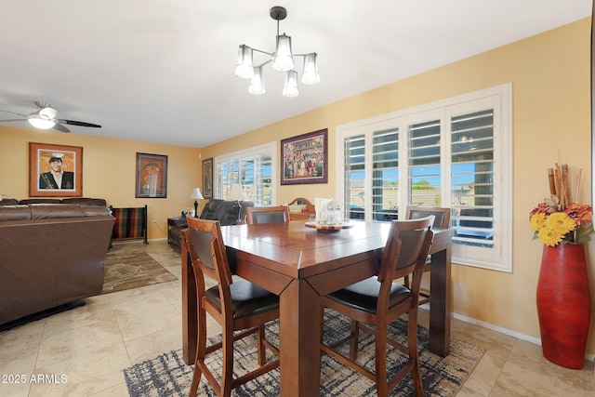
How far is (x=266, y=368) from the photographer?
1.25 m

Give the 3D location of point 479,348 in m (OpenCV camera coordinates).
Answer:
(1.34, 1.10, 1.88)

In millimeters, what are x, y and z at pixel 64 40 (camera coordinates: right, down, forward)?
(-1877, -1274, 2059)

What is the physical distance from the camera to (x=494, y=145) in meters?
2.15

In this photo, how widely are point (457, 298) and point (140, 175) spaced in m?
6.49

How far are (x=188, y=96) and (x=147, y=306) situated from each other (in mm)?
2468

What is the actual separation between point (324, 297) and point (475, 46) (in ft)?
7.79

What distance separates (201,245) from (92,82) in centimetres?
287

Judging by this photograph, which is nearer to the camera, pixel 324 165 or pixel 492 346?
pixel 492 346

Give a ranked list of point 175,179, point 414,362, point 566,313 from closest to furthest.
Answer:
point 414,362
point 566,313
point 175,179

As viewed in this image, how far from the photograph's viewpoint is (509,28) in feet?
6.27

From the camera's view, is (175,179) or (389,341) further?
(175,179)

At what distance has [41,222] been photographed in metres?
2.04

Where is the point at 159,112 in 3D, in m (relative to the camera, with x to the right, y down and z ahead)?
(-2.10, -1.30, 3.89)

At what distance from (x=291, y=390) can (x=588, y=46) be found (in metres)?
2.82

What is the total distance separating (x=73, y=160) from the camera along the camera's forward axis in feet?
17.3

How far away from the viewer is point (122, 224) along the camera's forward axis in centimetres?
559

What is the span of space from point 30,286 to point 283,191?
3.06 meters

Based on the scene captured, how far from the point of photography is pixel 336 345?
5.17ft

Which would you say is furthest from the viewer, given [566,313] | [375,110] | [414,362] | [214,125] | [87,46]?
[214,125]

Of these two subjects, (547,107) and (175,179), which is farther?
(175,179)

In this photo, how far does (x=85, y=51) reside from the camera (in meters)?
2.22

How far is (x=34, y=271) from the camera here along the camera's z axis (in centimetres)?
210
